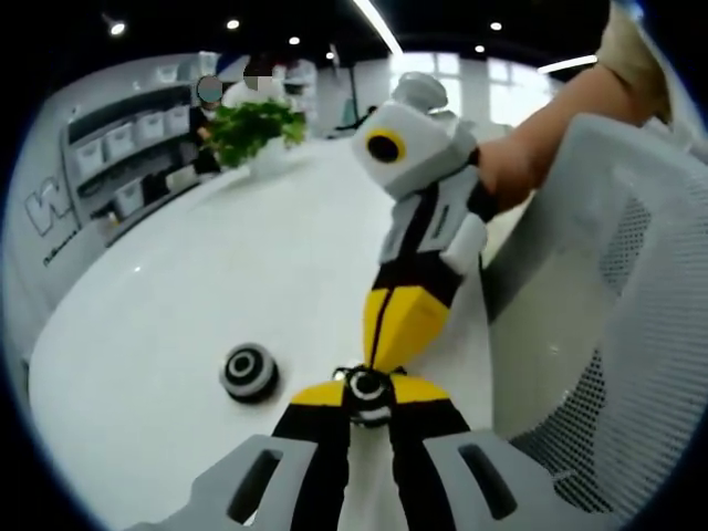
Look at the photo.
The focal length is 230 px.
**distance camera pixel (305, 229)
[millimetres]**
327

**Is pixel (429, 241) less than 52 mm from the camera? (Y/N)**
N

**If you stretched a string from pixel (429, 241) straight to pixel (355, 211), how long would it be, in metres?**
0.255

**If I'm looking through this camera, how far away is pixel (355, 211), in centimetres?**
35.9

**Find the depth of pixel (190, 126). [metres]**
1.413

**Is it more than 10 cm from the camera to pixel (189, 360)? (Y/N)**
Y

